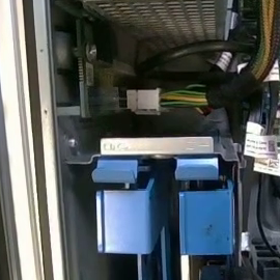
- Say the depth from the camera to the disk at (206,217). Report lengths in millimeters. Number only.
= 159
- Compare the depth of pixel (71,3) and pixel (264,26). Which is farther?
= pixel (264,26)
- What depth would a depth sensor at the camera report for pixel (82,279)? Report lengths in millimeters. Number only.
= 179
